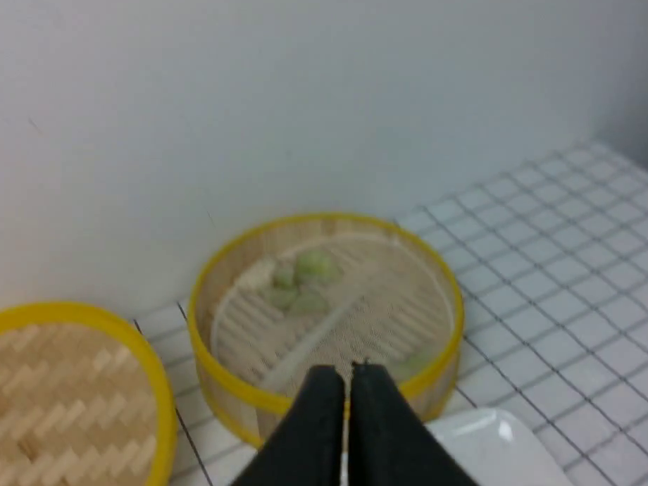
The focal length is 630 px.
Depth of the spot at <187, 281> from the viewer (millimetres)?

674 millimetres.

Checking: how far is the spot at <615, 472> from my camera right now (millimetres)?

525 millimetres.

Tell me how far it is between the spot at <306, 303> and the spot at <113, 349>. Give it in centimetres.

18.2 centimetres.

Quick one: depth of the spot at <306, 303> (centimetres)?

61.7 centimetres.

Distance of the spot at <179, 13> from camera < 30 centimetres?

No.

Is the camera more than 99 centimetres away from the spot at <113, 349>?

No.

